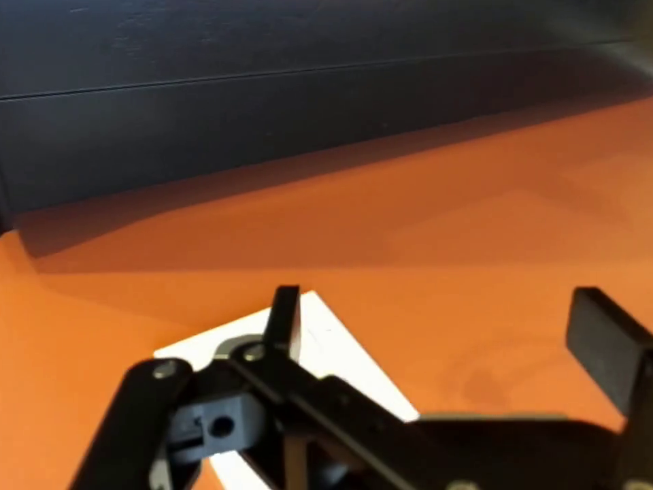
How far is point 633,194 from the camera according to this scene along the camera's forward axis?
0.554 metres

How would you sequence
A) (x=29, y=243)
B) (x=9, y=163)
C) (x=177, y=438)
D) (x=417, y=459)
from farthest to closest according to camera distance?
(x=29, y=243) → (x=9, y=163) → (x=177, y=438) → (x=417, y=459)

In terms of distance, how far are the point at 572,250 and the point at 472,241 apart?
0.096 metres

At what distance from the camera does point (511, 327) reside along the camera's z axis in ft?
1.223

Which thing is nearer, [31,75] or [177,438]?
[177,438]

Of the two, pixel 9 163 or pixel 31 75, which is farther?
pixel 9 163

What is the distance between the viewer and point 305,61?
1.227 ft

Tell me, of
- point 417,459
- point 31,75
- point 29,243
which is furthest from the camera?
point 29,243

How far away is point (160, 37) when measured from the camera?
30.9cm

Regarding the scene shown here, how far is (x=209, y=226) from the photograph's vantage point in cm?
41.9

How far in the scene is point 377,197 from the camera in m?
0.480

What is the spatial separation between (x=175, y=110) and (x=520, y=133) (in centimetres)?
44.5

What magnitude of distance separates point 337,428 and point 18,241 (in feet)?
1.209

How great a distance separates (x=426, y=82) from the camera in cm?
45.2

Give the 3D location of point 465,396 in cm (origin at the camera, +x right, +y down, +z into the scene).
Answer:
(9.1, 9.9, 32.3)

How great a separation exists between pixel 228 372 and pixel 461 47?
0.410 metres

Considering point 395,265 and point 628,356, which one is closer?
point 628,356

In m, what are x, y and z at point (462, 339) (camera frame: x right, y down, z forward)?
(0.099, 0.069, 0.360)

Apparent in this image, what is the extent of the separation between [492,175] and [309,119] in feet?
0.765

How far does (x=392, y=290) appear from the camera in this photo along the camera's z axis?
391 millimetres

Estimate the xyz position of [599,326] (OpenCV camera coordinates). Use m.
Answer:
(0.079, 0.023, 0.141)

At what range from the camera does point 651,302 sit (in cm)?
40.7

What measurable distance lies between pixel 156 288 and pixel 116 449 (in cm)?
28.9
